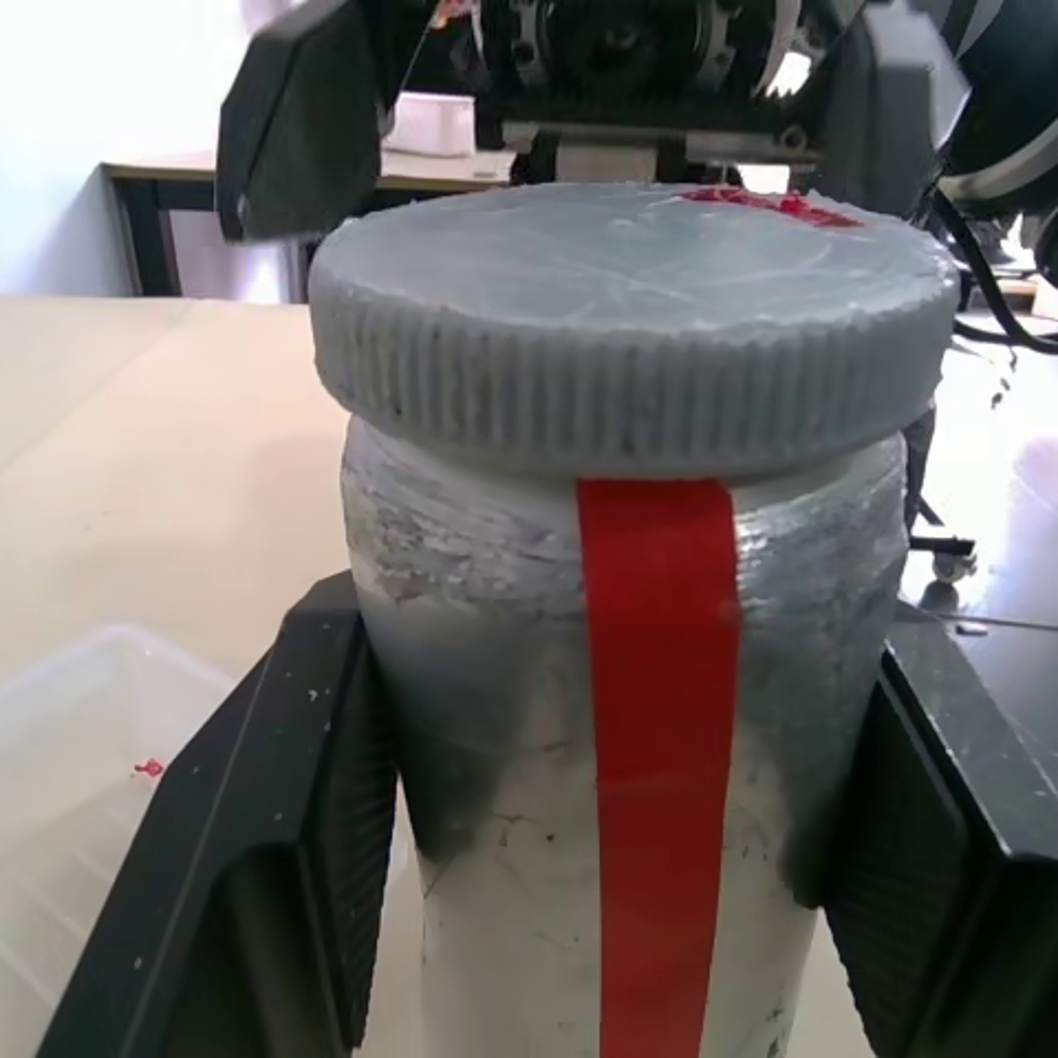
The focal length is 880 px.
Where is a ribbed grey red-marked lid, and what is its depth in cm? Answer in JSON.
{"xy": [576, 329], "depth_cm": 5.3}
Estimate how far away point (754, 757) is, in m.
0.06
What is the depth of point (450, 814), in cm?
7.2
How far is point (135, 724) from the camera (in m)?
0.22
